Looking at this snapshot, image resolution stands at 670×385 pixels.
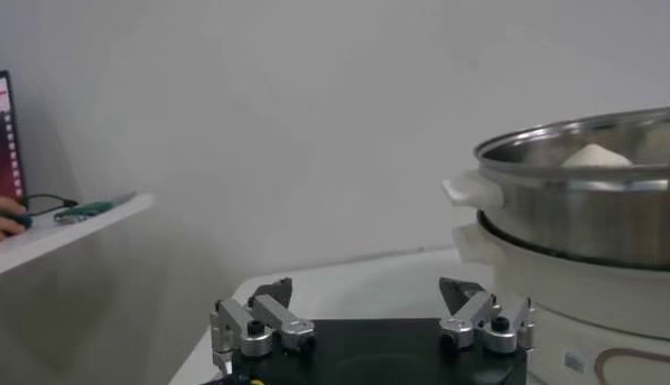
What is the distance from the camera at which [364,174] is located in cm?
68.4

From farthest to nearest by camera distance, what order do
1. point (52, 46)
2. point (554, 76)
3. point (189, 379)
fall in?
point (52, 46), point (554, 76), point (189, 379)

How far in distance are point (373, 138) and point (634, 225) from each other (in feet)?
1.53

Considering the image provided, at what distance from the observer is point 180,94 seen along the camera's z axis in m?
0.69

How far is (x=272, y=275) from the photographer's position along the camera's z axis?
73.6 cm

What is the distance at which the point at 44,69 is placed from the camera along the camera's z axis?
0.72m

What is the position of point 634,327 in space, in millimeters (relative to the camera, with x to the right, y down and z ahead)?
(220, 99, 259)

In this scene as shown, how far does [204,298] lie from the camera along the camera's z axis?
786 millimetres

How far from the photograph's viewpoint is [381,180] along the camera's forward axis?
0.68 metres

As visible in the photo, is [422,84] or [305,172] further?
[305,172]

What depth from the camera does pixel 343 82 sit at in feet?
2.14

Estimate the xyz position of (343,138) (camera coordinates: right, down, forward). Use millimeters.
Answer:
(16, -99, 675)

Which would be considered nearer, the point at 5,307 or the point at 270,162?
the point at 270,162

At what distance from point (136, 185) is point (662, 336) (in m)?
0.81

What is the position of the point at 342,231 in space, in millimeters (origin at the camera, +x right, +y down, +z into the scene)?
(14, 75, 715)

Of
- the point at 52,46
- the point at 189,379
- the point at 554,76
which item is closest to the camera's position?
the point at 189,379

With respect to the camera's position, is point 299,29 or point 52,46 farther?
point 52,46

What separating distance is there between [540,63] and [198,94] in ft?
1.98

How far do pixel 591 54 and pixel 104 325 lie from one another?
1101 mm

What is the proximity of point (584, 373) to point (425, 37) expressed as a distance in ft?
1.73

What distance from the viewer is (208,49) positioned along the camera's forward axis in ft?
2.20

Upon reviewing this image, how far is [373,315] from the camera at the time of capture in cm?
52.4

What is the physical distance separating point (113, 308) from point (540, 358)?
2.765 ft
